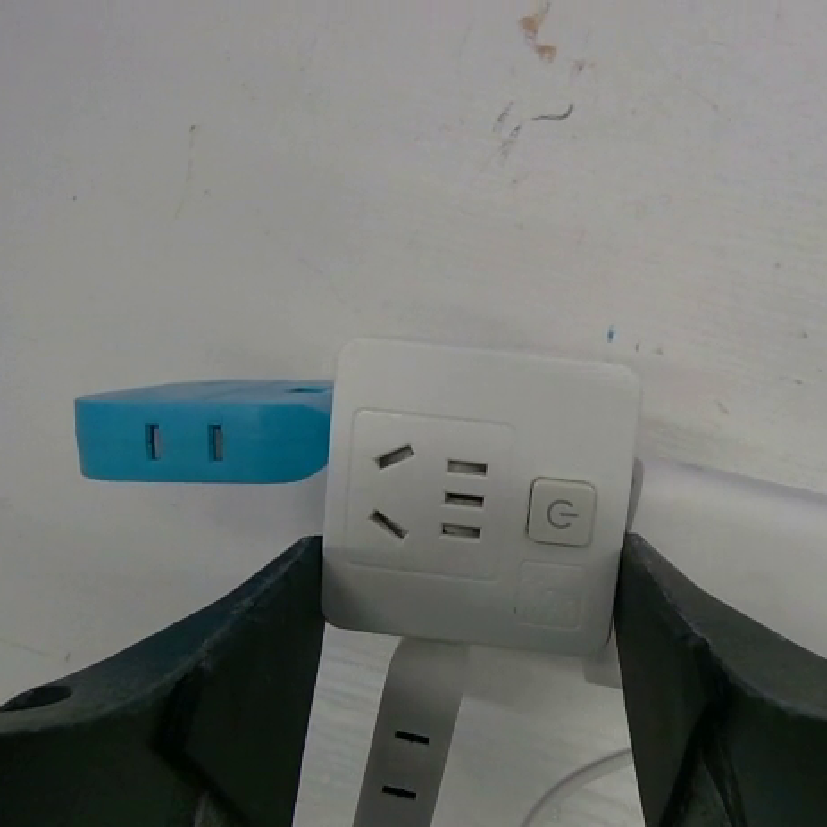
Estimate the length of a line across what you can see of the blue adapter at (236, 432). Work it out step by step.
True size ≈ 4.6 cm
Edges: (75, 432), (329, 432)
Apparent size = 329 − 75 = 254 px
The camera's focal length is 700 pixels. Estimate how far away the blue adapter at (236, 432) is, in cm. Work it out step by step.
Distance = focal length × true size / apparent size = 700 × 4.6 / 254 = 12.7 cm
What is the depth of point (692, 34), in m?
0.272
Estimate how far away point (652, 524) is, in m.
0.149
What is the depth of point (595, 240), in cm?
25.9
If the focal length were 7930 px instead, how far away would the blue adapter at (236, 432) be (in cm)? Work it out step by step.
Distance = focal length × true size / apparent size = 7930 × 4.6 / 254 = 143.6 cm
